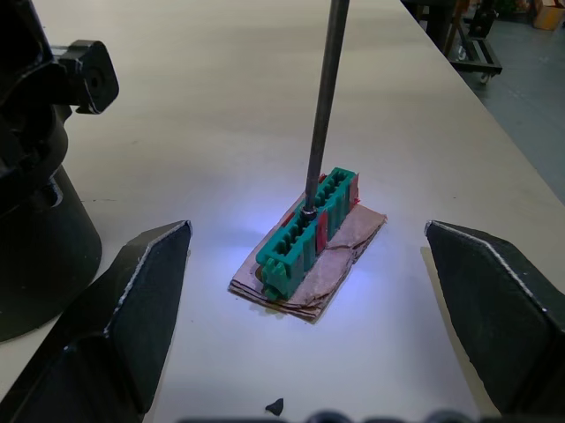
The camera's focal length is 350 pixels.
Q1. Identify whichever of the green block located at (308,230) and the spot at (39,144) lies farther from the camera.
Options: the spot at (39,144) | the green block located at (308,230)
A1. the green block located at (308,230)

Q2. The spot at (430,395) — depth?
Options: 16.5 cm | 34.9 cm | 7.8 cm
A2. 7.8 cm

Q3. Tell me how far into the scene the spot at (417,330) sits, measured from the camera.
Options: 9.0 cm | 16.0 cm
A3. 9.0 cm

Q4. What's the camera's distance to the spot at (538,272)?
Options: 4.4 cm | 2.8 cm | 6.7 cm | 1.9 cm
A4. 6.7 cm

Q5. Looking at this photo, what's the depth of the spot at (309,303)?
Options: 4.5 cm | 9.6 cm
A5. 9.6 cm

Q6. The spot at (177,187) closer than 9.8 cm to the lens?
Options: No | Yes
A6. No

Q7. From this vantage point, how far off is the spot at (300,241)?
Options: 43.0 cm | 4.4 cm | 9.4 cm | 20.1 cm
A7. 9.4 cm

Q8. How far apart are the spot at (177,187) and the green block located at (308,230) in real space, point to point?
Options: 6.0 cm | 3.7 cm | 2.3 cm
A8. 6.0 cm

